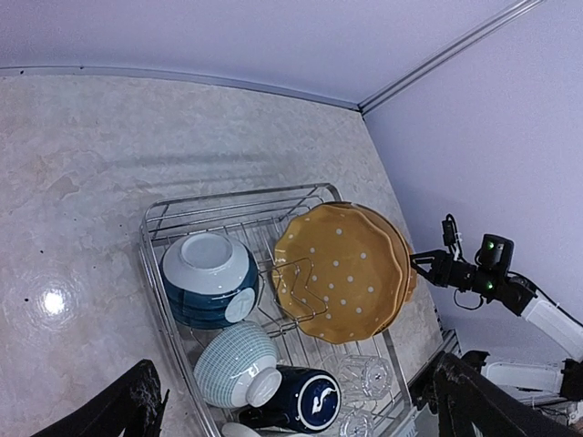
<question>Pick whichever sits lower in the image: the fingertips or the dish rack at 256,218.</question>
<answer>the fingertips</answer>
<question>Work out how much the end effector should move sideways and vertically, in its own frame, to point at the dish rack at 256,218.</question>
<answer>left by 0.058 m; down by 0.141 m</answer>
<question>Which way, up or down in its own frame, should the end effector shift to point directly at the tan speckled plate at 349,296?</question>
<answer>down</answer>
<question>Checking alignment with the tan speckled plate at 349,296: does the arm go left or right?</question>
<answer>right</answer>
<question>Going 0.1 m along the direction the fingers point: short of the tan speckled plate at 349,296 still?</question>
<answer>yes</answer>
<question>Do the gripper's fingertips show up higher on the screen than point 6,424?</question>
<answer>yes</answer>
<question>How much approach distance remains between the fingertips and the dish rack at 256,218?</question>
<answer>0.408 m</answer>
